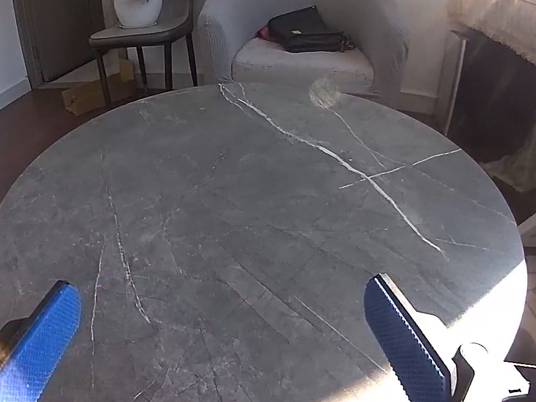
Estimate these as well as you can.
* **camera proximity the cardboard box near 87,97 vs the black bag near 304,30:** The black bag.
